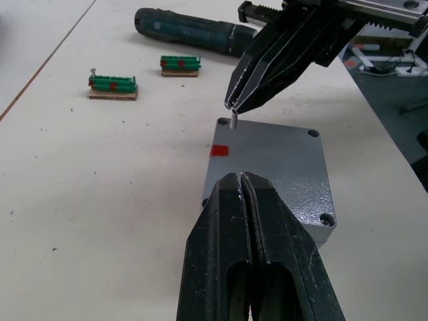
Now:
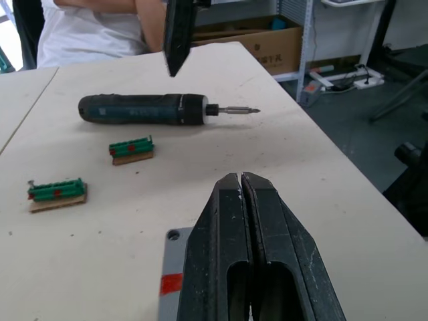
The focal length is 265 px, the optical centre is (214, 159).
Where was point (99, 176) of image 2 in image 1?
[148, 82]
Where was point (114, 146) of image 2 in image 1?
[166, 57]
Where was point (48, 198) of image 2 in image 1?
[104, 88]
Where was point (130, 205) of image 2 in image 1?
[175, 110]
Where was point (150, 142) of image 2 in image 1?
[198, 61]
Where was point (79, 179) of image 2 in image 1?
[133, 78]
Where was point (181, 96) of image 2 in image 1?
[234, 26]
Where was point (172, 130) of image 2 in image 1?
[218, 57]
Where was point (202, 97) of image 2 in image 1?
[254, 31]
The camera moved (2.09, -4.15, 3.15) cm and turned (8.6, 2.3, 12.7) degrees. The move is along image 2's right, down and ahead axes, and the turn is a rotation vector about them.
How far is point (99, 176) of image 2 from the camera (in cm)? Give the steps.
In image 1: (148, 82)
Lens distortion: small
Without the rotation = (148, 82) rotated by (-8.6, -2.3, -12.7) degrees = (128, 140)
Disparity in y = 140 - 176 = -36 px
Pixels from centre = 140 - 159 = -19 px
Depth = (focal length * move down - pixels from centre * move ahead) / disparity = (265 * (-4.15) - (-19) * 3.15) / (-36) = (-1099.75 - (-59.85)) / (-36) = -1039.9 / (-36) = 28.9 cm
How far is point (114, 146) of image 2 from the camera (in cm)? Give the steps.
In image 1: (166, 57)
Lens distortion: small
Without the rotation = (166, 57) rotated by (-8.6, -2.3, -12.7) degrees = (141, 113)
Disparity in y = 113 - 146 = -33 px
Pixels from centre = 113 - 159 = -46 px
Depth = (focal length * move down - pixels from centre * move ahead) / disparity = (265 * (-4.15) - (-46) * 3.15) / (-33) = (-1099.75 - (-144.9)) / (-33) = -954.85 / (-33) = 28.9 cm
